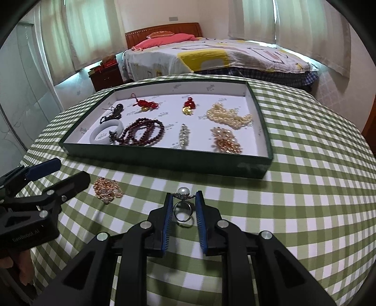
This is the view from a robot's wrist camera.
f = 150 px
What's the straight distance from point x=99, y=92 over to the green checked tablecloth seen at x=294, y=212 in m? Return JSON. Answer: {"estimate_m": 0.783}
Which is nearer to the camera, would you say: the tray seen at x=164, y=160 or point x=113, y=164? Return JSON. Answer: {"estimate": "tray seen at x=164, y=160"}
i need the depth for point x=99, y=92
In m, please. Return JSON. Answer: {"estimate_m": 0.549}
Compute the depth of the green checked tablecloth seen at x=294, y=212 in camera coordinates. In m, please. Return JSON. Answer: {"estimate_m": 0.108}
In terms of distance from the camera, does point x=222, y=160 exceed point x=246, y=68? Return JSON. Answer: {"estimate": false}
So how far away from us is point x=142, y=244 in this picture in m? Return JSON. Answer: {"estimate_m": 0.062}
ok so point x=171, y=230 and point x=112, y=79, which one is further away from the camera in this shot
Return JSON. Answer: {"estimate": "point x=112, y=79"}
